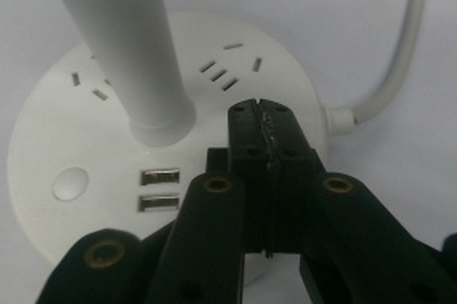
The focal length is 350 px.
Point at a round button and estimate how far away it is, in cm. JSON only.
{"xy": [71, 183], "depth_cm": 11.7}
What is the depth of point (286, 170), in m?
0.075
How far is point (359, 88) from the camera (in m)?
0.165
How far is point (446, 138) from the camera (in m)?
0.148
